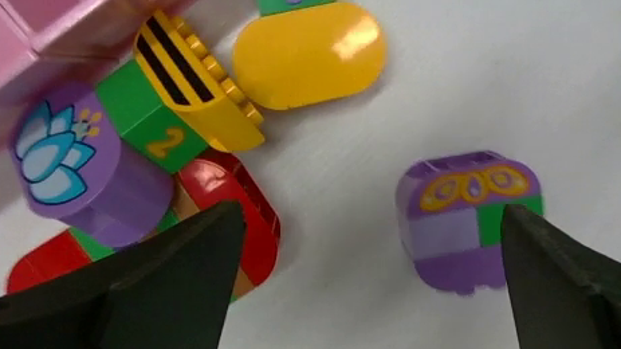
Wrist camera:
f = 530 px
[request] Suppose the green brick at (488, 214) and the purple lego at (83, 177) trade spots. Would the green brick at (488, 214) then be the one farther left in the image?
[reply] yes
[request] If the arm swaps the places of the green brick at (488, 214) and the yellow block at (313, 55), which way does the yellow block at (313, 55) travel in the image, left or right?
[reply] right
[request] Compared with the left side of the image, does the right side show more or less of the purple lego at (83, 177)?
[reply] less
[request] Using the usual image convention with the origin at the top-left corner, which has a greater row index: the green brick at (488, 214) or the yellow block at (313, 55)?
[reply] the green brick
[request] If the items were numbered upward starting from the bottom of the picture, which of the yellow block at (313, 55) or the green brick at (488, 214) gets the larger number?
[reply] the yellow block
